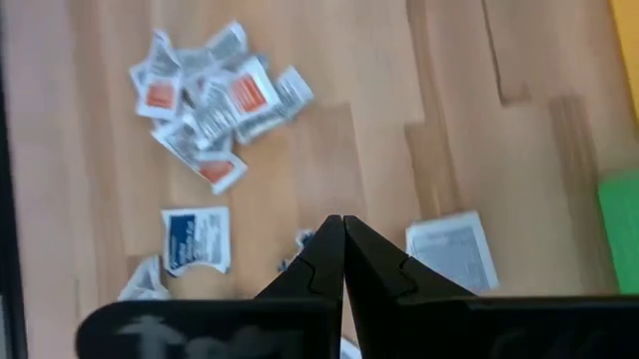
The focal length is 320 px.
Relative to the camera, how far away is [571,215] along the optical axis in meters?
0.18

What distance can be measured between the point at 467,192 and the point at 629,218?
72 millimetres

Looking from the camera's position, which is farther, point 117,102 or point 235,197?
point 117,102

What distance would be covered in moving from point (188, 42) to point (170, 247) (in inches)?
5.70

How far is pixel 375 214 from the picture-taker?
201 millimetres

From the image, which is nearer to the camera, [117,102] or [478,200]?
[478,200]

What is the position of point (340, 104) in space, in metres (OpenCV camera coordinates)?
(0.015, -0.046, 0.207)

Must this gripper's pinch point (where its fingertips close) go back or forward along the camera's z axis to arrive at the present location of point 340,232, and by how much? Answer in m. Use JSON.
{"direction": "back", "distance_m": 0.020}

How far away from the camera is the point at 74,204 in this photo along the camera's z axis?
0.24m

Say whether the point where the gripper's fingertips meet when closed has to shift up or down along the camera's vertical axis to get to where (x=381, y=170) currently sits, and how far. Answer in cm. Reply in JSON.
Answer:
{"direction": "up", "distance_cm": 2.2}

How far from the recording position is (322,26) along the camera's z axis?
0.692 feet

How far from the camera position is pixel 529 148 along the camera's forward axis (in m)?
0.18

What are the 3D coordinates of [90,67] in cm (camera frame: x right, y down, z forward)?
(-17.5, -8.3, 24.6)

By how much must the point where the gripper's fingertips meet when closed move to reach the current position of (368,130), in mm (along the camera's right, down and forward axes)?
(21, -47, 94)

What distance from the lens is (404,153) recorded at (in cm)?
19.8

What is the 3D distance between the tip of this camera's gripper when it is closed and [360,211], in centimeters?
9.5

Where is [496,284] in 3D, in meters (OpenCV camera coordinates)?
(0.103, 0.063, 0.186)

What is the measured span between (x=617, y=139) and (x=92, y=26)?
14.11 inches

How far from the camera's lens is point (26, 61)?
0.849ft

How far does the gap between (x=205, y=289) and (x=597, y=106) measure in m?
0.26

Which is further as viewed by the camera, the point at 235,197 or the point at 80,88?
the point at 80,88

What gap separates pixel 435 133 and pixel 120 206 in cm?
22.6

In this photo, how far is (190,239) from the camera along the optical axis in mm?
219

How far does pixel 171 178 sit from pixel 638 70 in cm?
28.4

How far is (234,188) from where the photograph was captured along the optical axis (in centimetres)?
21.9
